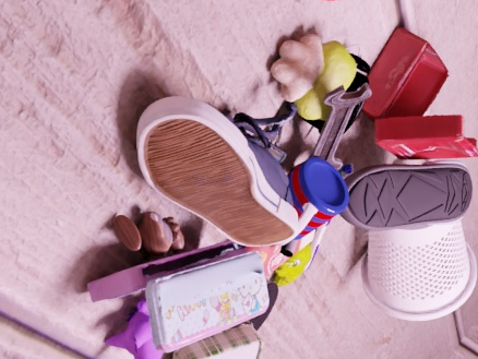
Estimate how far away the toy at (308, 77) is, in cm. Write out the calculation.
Endpoints: (348, 50), (298, 114)
Physical span ≈ 8.9 cm
Span in the image = sqrt((348 - 298)^2 + (114 - 50)^2) = 81 px
Focal length ≈ 1000 px
Distance from the camera = focal length * physical span / span in the image = 1000 * 8.9 / 81 = 109.9 cm
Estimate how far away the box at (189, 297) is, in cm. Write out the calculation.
Endpoints: (93, 300), (250, 249)
Physical span ≈ 17.2 cm
Span in the image = sqrt((250 - 93)^2 + (300 - 249)^2) = 165 px
Distance from the camera = focal length * physical span / span in the image = 1000 * 17.2 / 165 = 104.2 cm
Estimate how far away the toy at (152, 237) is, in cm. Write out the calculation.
Endpoints: (116, 236), (182, 231)
Physical span ≈ 6.7 cm
Span in the image = sqrt((182 - 116)^2 + (236 - 231)^2) = 66 px
Distance from the camera = focal length * physical span / span in the image = 1000 * 6.7 / 66 = 101.5 cm
